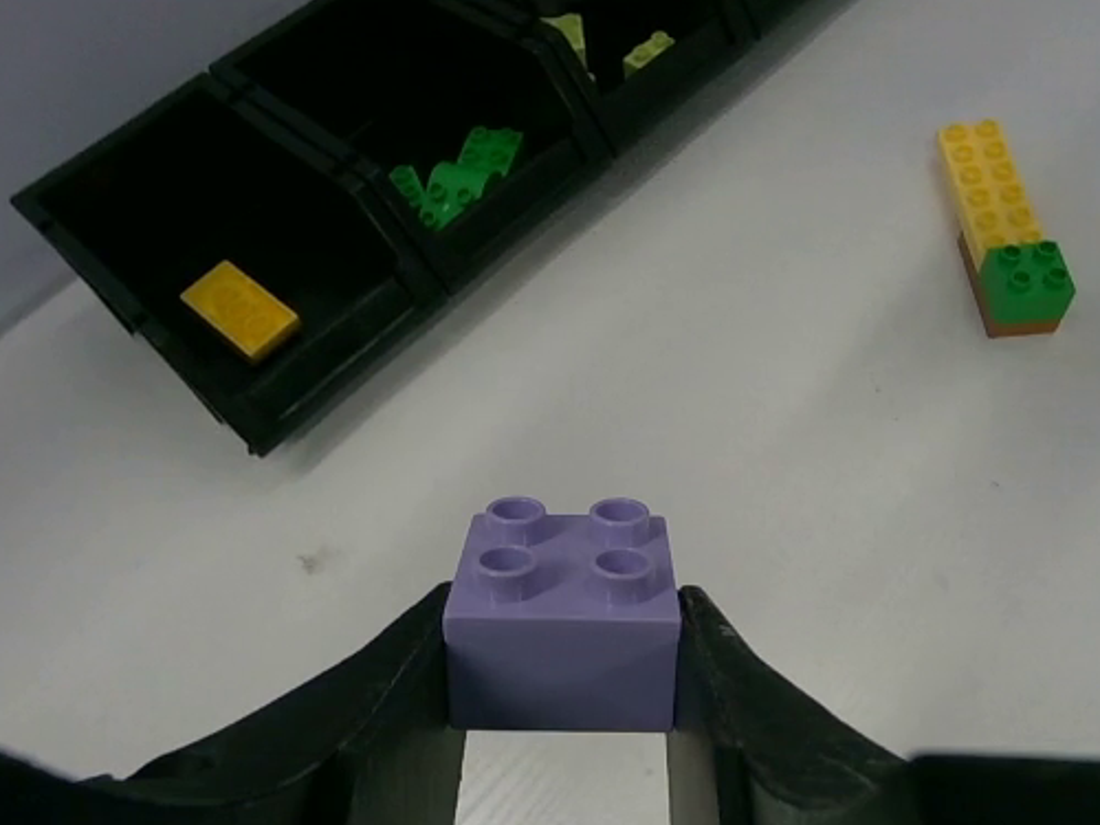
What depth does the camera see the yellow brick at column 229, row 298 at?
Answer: 43.8 cm
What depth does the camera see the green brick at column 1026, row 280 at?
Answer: 38.6 cm
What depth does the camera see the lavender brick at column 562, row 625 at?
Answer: 11.1 cm
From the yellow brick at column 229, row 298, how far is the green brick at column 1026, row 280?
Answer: 38.6 cm
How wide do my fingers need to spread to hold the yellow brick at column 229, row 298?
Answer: 3.2 cm
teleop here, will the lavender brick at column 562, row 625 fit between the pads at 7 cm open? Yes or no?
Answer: yes
